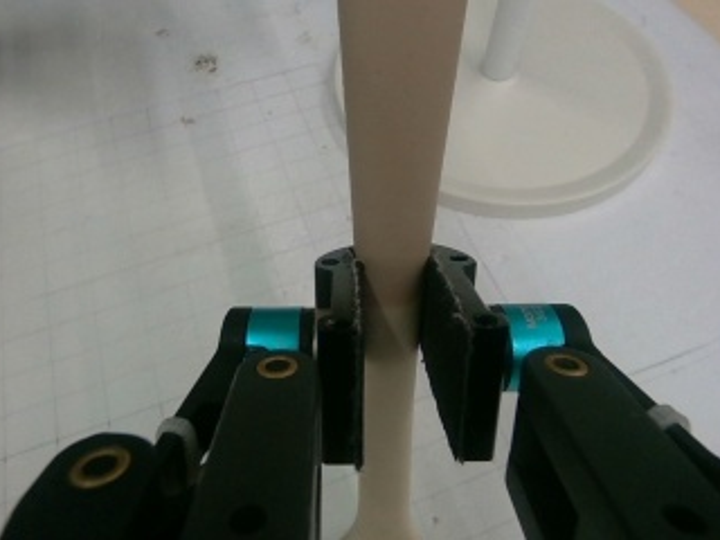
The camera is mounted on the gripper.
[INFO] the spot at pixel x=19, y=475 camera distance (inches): 8
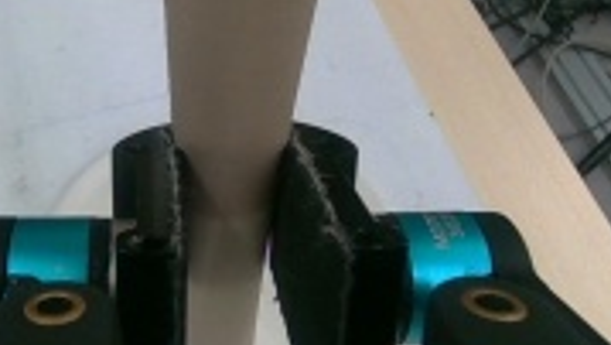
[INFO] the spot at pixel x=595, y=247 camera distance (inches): 19
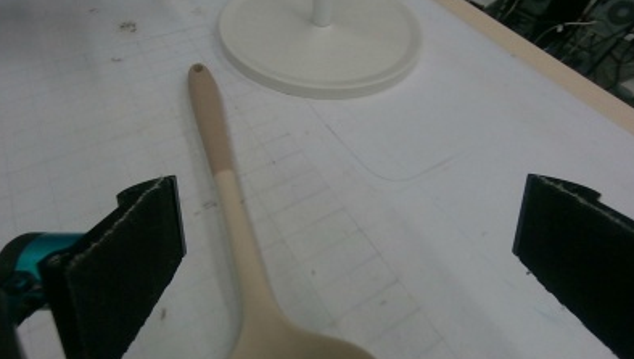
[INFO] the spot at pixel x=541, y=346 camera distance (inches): 8
